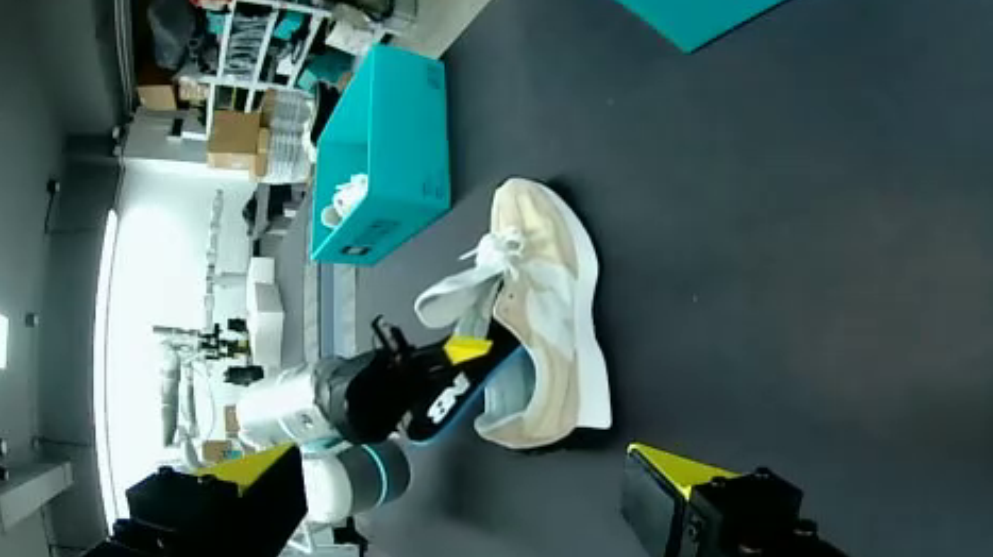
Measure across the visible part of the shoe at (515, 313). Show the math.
Actual size: about 16.1 cm
Edges: (424, 323), (592, 306)
Size in the image = sqrt((592 - 424)^2 + (323 - 306)^2) = 169 px
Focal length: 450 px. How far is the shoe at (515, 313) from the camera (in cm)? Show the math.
Distance from the camera = focal length * actual size / size in the image = 450 * 16.1 / 169 = 42.9 cm
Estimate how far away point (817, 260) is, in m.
0.243
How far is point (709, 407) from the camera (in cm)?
31.4
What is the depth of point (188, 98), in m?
3.931
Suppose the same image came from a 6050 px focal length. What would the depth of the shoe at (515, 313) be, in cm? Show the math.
Distance from the camera = focal length * actual size / size in the image = 6050 * 16.1 / 169 = 576.4 cm
